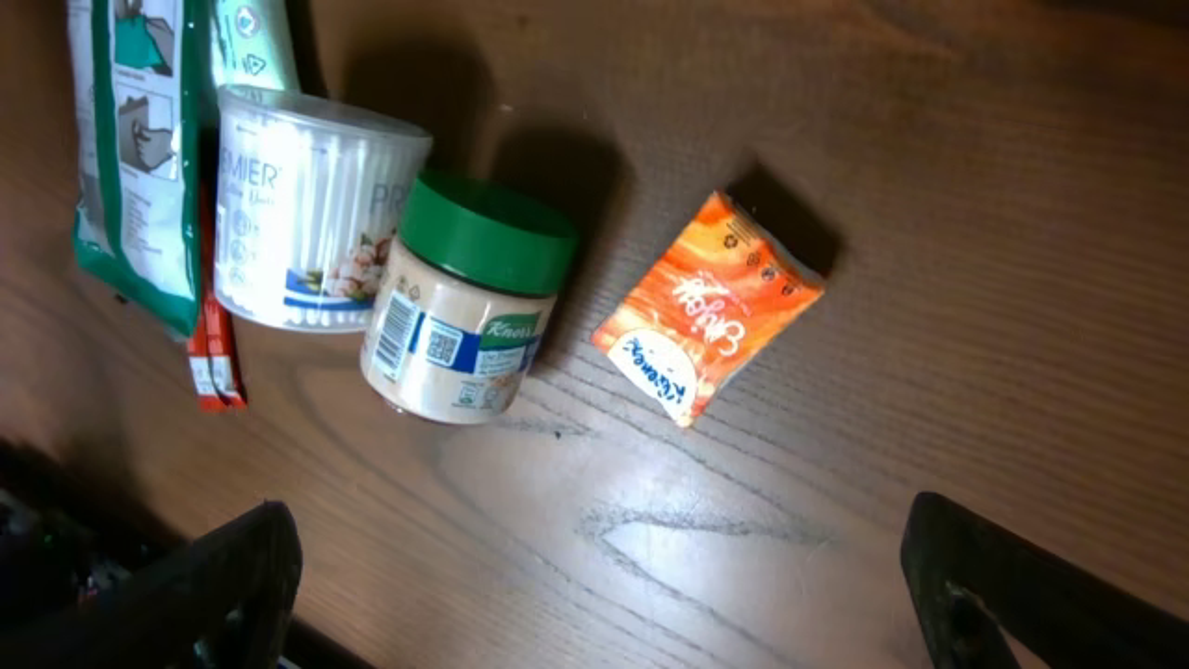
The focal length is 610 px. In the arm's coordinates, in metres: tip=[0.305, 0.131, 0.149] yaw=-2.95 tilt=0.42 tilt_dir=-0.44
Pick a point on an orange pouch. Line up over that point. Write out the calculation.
Orange pouch: pixel (725, 288)
Going straight down, the gripper lands at: (715, 370)
Offset right in the picture ≈ 0.003 m
Offset up in the picture ≈ 0.029 m
Picture right, in the arm's axes = (cos(yaw), sin(yaw)) = (cos(-2.95), sin(-2.95)) = (-0.982, -0.190)
Picture up, in the arm's axes = (-sin(yaw), cos(yaw)) = (0.190, -0.982)
Move = offset right · picture right + offset up · picture up = 0.003 · (-0.982, -0.190) + 0.029 · (0.190, -0.982) = (0.003, -0.029) m
Target = tip + move = (0.305, 0.131) + (0.003, -0.029) = (0.308, 0.102) m
Distance to move = √(0.003² + (-0.029)²) = 0.029 m
Lined up before the move (within 0.02 m)? 0.029 ≥ 0.02, so no
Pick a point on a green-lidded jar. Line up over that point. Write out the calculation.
Green-lidded jar: pixel (480, 253)
Going straight down, the gripper lands at: (715, 370)
Offset right in the picture ≈ -0.076 m
Offset up in the picture ≈ 0.040 m
Picture right, in the arm's axes = (cos(yaw), sin(yaw)) = (cos(-2.95), sin(-2.95)) = (-0.982, -0.190)
Picture up, in the arm's axes = (-sin(yaw), cos(yaw)) = (0.190, -0.982)
Move = offset right · picture right + offset up · picture up = -0.076 · (-0.982, -0.190) + 0.040 · (0.190, -0.982) = (0.082, -0.025) m
Target = tip + move = (0.305, 0.131) + (0.082, -0.025) = (0.387, 0.106) m
Distance to move = √(0.082² + (-0.025)²) = 0.086 m
Lined up before the move (within 0.02 m)? 0.086 ≥ 0.02, so no
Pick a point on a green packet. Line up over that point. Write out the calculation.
Green packet: pixel (138, 38)
Going straight down, the gripper lands at: (715, 370)
Offset right in the picture ≈ -0.270 m
Offset up in the picture ≈ 0.135 m
Picture right, in the arm's axes = (cos(yaw), sin(yaw)) = (cos(-2.95), sin(-2.95)) = (-0.982, -0.190)
Picture up, in the arm's axes = (-sin(yaw), cos(yaw)) = (0.190, -0.982)
Move = offset right · picture right + offset up · picture up = -0.270 · (-0.982, -0.190) + 0.135 · (0.190, -0.982) = (0.291, -0.081) m
Target = tip + move = (0.305, 0.131) + (0.291, -0.081) = (0.596, 0.050) m
Distance to move = √(0.291² + (-0.081)²) = 0.302 m
Lined up before the move (within 0.02 m)? 0.302 ≥ 0.02, so no
